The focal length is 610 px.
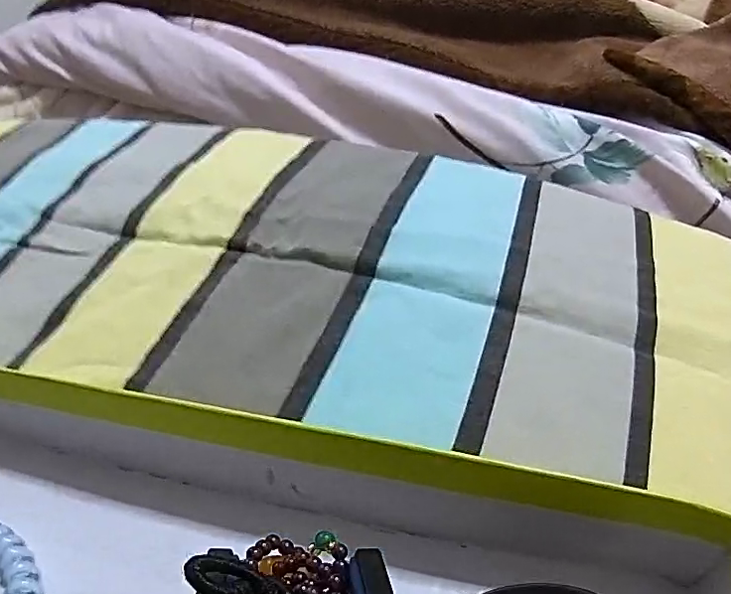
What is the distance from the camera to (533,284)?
216 millimetres

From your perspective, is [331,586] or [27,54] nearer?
[331,586]

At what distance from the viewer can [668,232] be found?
24.8 cm

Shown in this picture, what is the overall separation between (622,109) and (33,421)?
446 mm

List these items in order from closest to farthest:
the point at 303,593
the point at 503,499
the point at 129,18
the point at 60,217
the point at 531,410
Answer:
the point at 303,593 → the point at 503,499 → the point at 531,410 → the point at 60,217 → the point at 129,18

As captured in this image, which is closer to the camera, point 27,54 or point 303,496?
point 303,496

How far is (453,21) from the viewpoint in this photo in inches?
22.24

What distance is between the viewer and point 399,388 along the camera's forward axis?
184mm

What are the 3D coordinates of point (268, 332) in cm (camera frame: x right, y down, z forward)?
(-3.2, 1.1, 20.0)

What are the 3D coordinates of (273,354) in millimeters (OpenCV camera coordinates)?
(-29, 18, 193)

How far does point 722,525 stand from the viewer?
0.116 m

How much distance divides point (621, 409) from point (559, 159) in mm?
244

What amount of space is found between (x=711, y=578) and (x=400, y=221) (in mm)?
168

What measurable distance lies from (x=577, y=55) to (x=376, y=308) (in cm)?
42.3

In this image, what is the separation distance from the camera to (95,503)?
0.149m

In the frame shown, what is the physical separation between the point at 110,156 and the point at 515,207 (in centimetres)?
20.0

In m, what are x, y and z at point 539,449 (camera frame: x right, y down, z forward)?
(0.051, 0.042, 0.168)

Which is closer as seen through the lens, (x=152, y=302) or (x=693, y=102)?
(x=152, y=302)

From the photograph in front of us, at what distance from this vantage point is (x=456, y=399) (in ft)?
0.593

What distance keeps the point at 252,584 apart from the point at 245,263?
0.141 meters

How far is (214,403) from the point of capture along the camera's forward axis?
0.585 feet

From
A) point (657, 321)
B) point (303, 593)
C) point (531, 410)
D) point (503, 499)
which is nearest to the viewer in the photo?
point (303, 593)

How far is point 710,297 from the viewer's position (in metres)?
0.219
